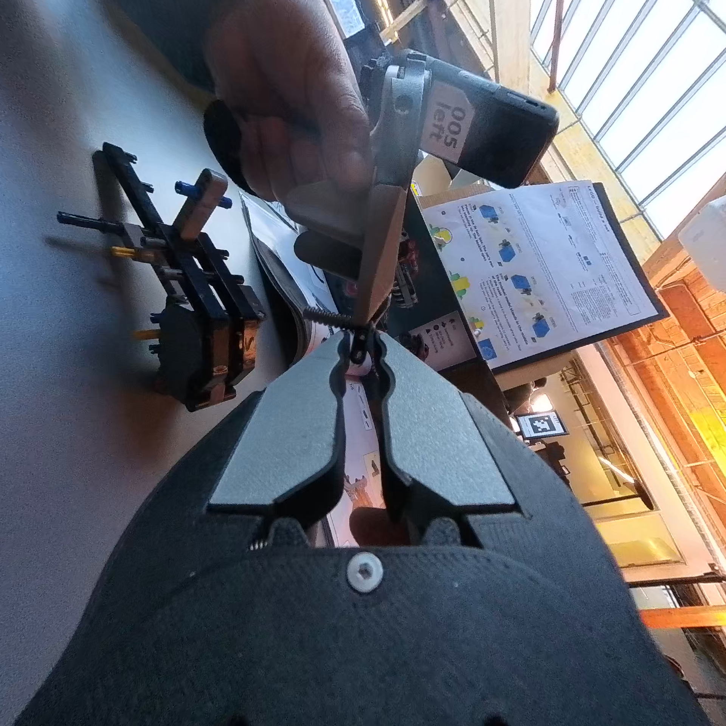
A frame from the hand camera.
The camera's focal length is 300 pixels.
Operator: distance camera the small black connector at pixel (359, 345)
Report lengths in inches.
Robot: around 5.6 inches
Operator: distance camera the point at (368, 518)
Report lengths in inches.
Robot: around 5.5 inches
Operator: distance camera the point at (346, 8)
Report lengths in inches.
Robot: around 105.8 inches
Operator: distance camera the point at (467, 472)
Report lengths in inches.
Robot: around 2.8 inches
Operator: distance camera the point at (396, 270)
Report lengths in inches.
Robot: around 14.1 inches
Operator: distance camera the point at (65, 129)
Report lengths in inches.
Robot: around 6.6 inches
